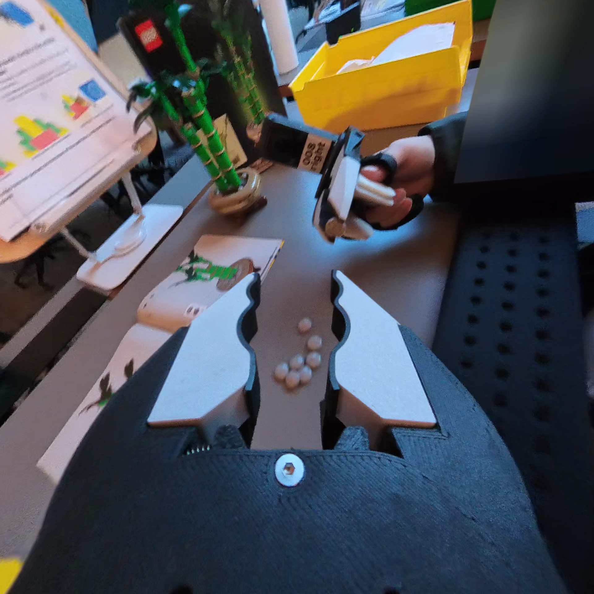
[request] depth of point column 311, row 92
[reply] 47.3 centimeters.
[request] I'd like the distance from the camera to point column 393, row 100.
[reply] 43.8 centimeters.
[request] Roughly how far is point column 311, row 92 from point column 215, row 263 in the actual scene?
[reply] 37.4 centimeters.
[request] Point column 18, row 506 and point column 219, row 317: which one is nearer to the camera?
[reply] Point column 219, row 317.
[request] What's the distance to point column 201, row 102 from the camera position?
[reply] 34.0 centimeters.
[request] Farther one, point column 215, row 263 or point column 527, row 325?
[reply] Point column 215, row 263.
